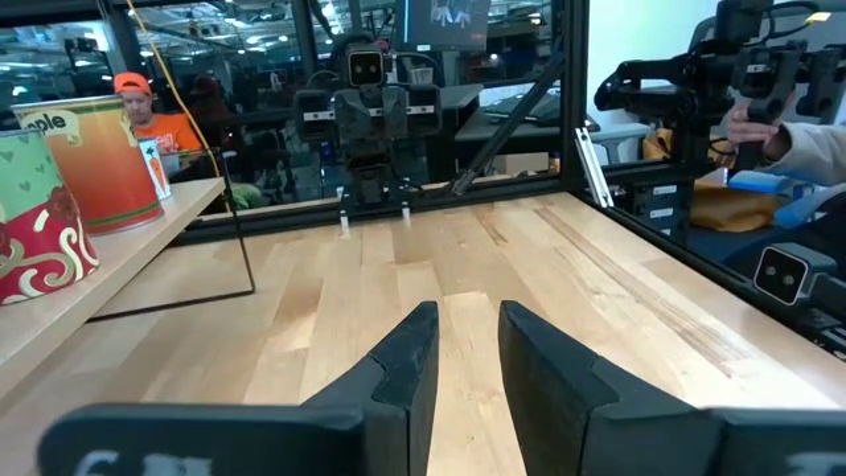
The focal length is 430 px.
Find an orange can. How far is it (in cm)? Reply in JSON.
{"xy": [83, 124], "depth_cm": 30.3}
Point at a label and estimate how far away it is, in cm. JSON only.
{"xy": [658, 213], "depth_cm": 81.0}
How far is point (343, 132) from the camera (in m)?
0.540
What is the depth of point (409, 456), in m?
0.059
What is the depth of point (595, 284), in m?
0.468
